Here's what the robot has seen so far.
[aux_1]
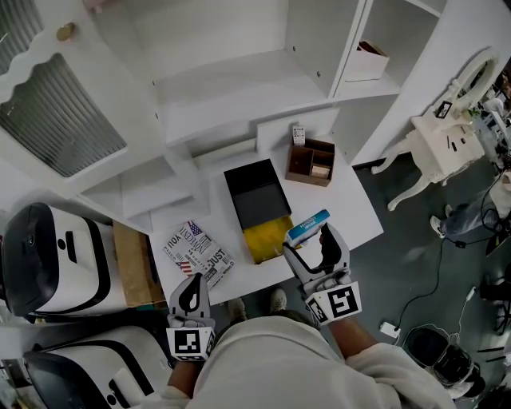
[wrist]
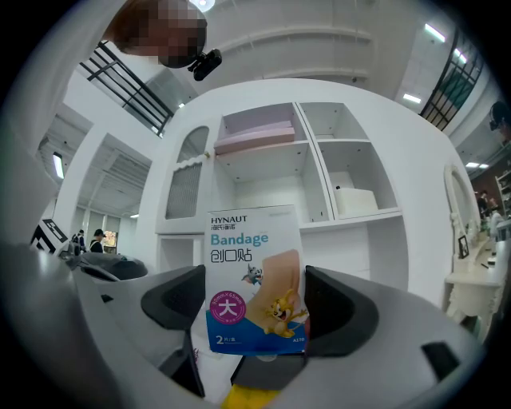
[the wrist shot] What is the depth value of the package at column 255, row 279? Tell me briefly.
7.5 centimetres or so.
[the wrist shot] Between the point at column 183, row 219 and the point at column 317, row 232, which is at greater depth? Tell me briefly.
The point at column 317, row 232 lies farther out.
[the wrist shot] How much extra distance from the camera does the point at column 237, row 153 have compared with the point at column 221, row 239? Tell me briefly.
Something like 38.5 centimetres.
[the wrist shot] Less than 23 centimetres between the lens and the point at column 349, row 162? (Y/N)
N
